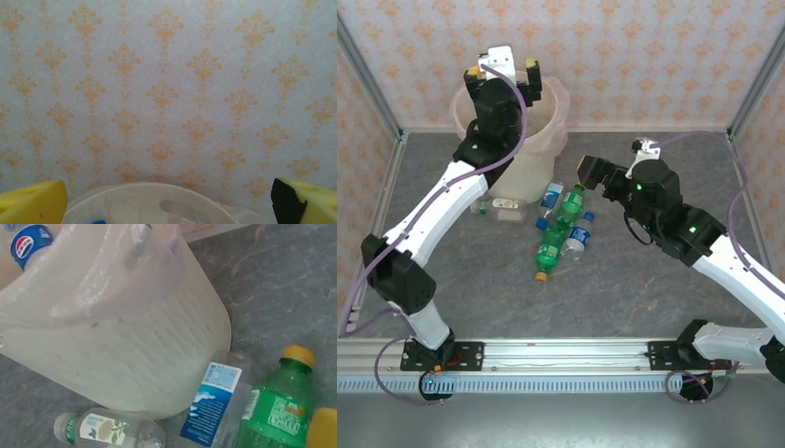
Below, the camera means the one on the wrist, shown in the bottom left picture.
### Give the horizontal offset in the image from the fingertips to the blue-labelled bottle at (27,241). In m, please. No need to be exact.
Left: 0.11 meters

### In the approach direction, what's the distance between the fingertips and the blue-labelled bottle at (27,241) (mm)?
~379 millimeters

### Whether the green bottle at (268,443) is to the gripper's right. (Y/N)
Y

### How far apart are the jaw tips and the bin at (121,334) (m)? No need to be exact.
~0.26 meters

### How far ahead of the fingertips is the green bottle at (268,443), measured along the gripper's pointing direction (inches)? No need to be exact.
~7 inches

